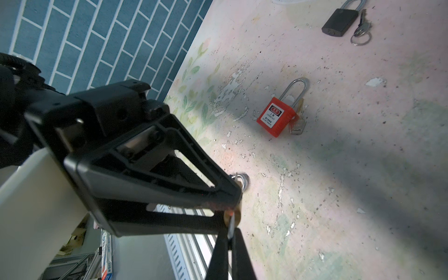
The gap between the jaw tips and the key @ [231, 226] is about 0.8 centimeters.
